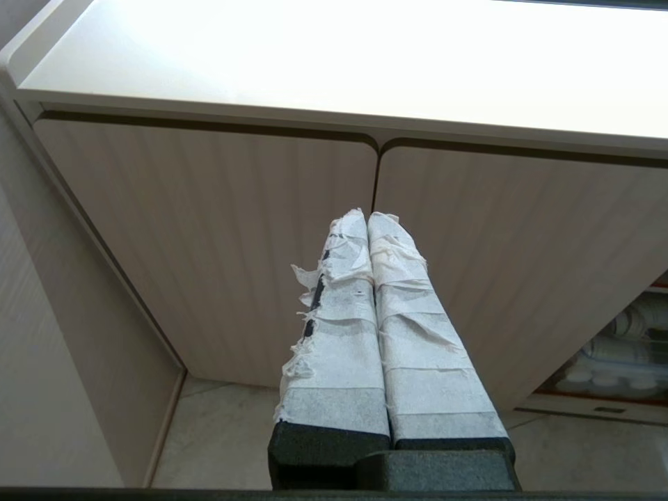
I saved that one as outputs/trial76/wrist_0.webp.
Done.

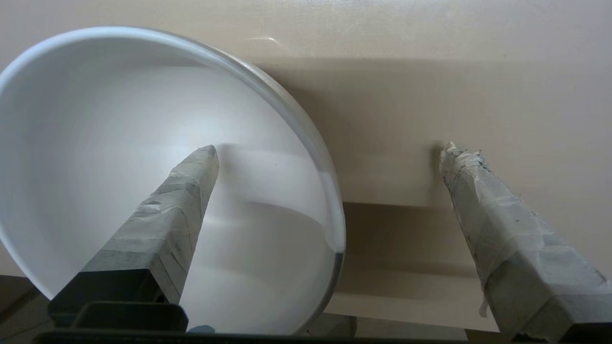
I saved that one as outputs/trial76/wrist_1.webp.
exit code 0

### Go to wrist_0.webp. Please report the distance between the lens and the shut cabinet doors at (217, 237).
around 27.0 inches

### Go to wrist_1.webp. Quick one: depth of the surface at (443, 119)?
around 9.6 inches

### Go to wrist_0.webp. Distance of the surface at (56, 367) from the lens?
around 28.0 inches

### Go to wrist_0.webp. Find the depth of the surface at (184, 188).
around 23.5 inches

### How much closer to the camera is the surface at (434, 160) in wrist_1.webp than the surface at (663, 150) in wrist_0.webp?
8.9 inches

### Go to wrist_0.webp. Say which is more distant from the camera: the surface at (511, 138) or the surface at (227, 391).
the surface at (227, 391)

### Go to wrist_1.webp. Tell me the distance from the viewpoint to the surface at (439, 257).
around 6.9 inches

